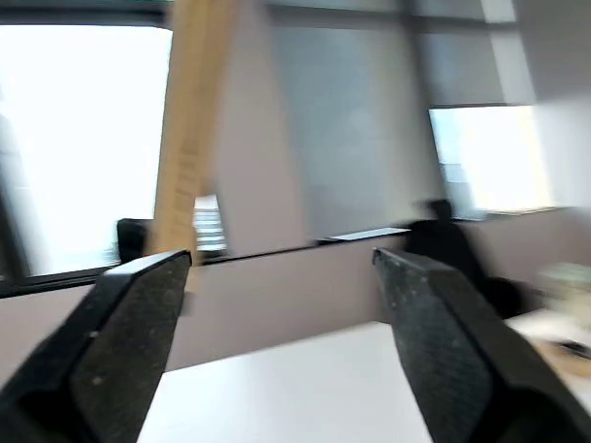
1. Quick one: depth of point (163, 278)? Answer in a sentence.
Point (163, 278) lies at roughly 8.0 cm from the camera.
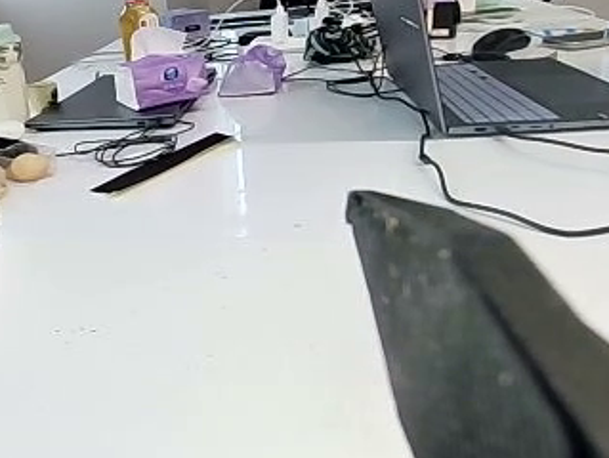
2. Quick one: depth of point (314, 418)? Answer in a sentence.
Point (314, 418) lies at roughly 31.2 cm from the camera.
